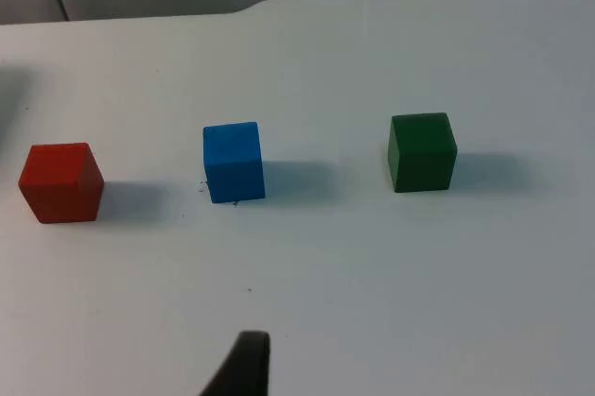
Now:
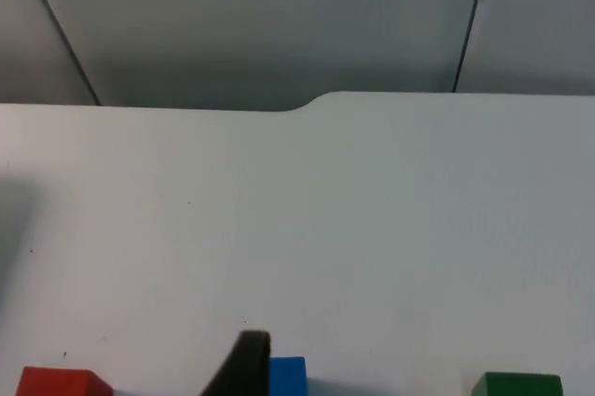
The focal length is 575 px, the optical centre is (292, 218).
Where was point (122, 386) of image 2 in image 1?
[111, 179]
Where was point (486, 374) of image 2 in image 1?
[392, 118]
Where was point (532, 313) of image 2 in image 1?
[431, 110]
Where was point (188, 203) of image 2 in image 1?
[157, 71]
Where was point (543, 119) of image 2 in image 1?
[433, 4]
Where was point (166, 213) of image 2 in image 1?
[140, 78]
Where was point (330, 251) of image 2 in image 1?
[275, 90]
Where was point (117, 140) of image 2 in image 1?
[95, 38]
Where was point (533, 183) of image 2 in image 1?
[428, 40]
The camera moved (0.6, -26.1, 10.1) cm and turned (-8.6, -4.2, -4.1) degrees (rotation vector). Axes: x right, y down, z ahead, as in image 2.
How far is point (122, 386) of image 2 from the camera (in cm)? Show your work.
Same point in image 1: (111, 179)
Lens distortion: small
Corrected for the turn = (111, 179) rotated by (8.6, 4.2, 4.1) degrees = (159, 81)
Shift in y = 81 - 386 = -305 px
Pixels from centre = 81 - 218 = -137 px
Depth = (focal length * move down - pixels from centre * move ahead) / shift = (575 * (-26.1) - (-137) * 10.1) / (-305) = (-15007.5 - (-1383.7)) / (-305) = -13623.8 / (-305) = 44.7 cm
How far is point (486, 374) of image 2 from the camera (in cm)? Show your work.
Same point in image 1: (392, 118)
Lens distortion: small
Corrected for the turn = (392, 118) rotated by (8.6, 4.2, 4.1) degrees = (451, 33)
Shift in y = 33 - 374 = -341 px
Pixels from centre = 33 - 218 = -185 px
Depth = (focal length * move down - pixels from centre * move ahead) / shift = (575 * (-26.1) - (-185) * 10.1) / (-341) = (-15007.5 - (-1868.5)) / (-341) = -13139 / (-341) = 38.5 cm
